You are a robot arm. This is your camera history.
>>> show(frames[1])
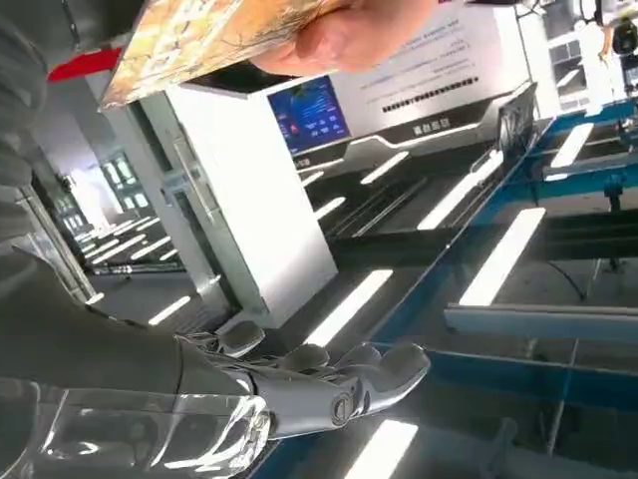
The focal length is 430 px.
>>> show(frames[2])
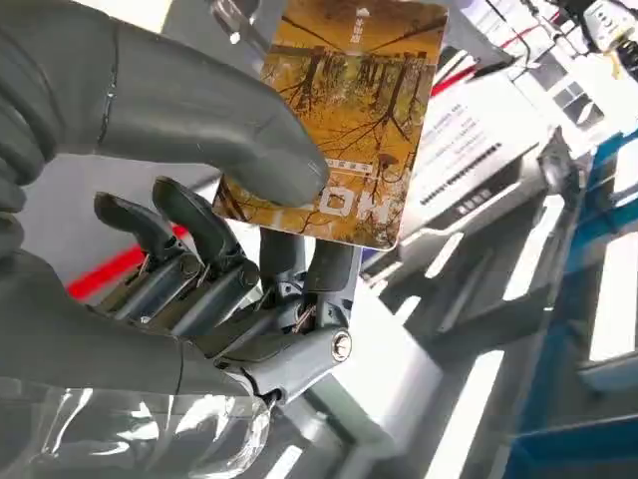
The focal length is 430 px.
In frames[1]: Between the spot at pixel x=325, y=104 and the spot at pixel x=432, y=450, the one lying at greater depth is the spot at pixel x=325, y=104.
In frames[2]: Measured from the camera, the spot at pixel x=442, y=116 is 6.2 metres away.
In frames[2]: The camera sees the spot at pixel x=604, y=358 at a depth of 2.3 metres.
